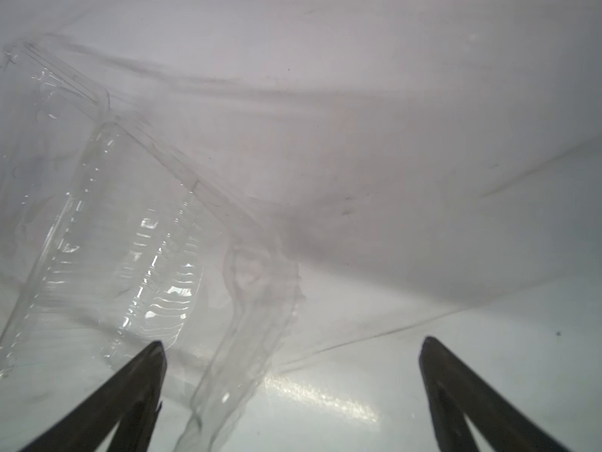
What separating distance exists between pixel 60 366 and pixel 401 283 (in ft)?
0.784

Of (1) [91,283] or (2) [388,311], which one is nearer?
(2) [388,311]

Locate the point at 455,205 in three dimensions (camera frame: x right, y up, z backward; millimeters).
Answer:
(84, 11, -142)

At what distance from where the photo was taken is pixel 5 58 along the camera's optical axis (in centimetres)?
18.1

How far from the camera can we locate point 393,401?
5.81 inches

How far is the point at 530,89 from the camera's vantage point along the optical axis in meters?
0.137

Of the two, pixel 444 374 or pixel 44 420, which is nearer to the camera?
pixel 444 374

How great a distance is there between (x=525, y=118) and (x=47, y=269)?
1.041ft

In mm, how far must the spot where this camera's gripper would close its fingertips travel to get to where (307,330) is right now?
58

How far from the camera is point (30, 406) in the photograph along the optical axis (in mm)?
180

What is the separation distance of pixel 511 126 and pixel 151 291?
0.763ft

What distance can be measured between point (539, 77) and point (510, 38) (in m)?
0.025

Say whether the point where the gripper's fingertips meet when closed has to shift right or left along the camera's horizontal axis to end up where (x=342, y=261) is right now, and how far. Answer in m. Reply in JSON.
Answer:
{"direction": "right", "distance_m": 0.028}

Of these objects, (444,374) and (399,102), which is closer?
(444,374)

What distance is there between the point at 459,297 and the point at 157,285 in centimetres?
18.3

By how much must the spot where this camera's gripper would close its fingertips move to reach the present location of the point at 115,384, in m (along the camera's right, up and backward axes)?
(-0.050, 0.004, 0.025)

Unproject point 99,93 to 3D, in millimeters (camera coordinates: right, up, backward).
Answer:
(-144, 88, -170)

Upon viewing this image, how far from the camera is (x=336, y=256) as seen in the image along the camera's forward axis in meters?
0.150

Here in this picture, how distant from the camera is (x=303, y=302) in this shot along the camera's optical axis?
153 millimetres

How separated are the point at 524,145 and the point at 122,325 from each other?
263mm

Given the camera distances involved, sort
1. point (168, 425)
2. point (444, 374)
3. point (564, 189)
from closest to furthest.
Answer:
1. point (444, 374)
2. point (564, 189)
3. point (168, 425)

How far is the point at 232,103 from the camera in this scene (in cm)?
15.8

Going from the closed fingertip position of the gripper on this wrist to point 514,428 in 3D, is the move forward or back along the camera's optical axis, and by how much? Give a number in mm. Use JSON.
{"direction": "back", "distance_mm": 34}

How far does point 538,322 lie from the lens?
5.44 inches

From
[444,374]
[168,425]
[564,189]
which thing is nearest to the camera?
[444,374]

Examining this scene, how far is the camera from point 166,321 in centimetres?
16.5

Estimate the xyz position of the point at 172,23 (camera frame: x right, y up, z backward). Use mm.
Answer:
(-87, 128, -162)
